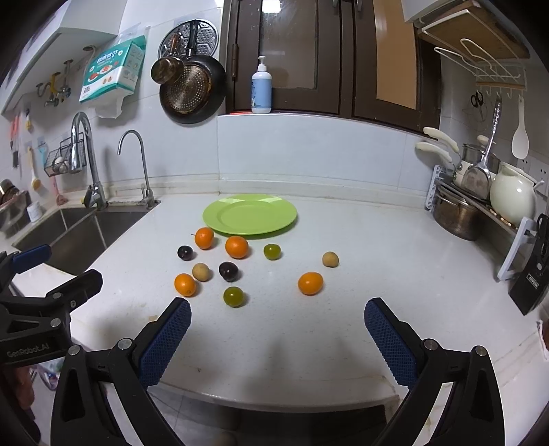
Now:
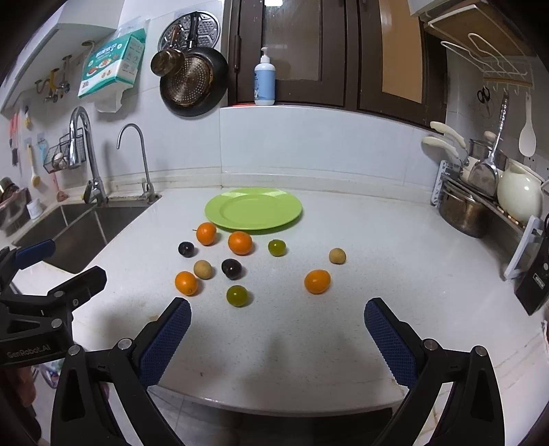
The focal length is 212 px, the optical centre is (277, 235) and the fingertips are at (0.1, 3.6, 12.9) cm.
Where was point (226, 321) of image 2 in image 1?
[223, 321]
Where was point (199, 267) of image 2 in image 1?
[198, 269]
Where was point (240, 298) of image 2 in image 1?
[236, 299]
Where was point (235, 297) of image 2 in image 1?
[232, 298]
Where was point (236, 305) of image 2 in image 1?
[232, 305]
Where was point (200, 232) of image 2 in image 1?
[198, 237]
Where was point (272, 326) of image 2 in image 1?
[266, 325]
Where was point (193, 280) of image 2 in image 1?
[191, 282]
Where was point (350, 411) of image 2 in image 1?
[342, 406]
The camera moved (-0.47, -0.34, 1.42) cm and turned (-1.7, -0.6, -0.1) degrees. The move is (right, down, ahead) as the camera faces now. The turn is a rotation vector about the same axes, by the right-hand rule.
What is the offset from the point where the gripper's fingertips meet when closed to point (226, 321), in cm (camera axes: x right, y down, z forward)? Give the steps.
In image 1: (223, 321)
Lens distortion: small
Without the rotation = (223, 321) rotated by (1.7, 0.6, 0.1) degrees = (226, 313)
Shift in y = 313 − 321 = -8 px, too small to triangulate
Depth by eye ≈ 23.5 cm
Right of the camera ≈ -6.1 cm
Down from the camera ≈ 10.4 cm
From the fingertips = (right, down, depth) − fingertips = (-6.1, 10.4, 23.5) − (0.1, 3.6, 12.9) = (-6.2, 6.8, 10.6) cm
Between the fingers? no
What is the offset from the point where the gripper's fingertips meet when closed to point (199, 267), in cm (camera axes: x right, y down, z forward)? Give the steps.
In image 1: (198, 269)
Lens distortion: small
Without the rotation = (198, 269) rotated by (1.7, 0.6, 0.1) degrees = (201, 262)
Shift in y = 262 − 267 = -5 px, too small to triangulate
Depth by eye ≈ 28.5 cm
Right of the camera ≈ -11.1 cm
Down from the camera ≈ 4.5 cm
From the fingertips = (right, down, depth) − fingertips = (-11.1, 4.5, 28.5) − (0.1, 3.6, 12.9) = (-11.2, 0.9, 15.6) cm
Between the fingers? no
